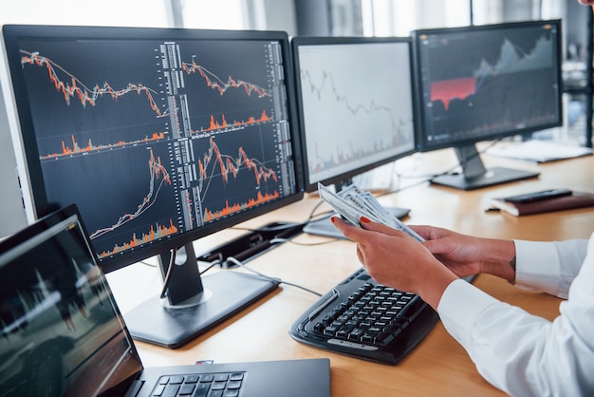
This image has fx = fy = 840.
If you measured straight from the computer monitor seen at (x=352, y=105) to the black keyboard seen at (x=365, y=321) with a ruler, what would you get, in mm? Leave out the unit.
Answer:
655
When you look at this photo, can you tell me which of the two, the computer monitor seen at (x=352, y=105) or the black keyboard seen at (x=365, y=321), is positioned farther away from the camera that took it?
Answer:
computer monitor
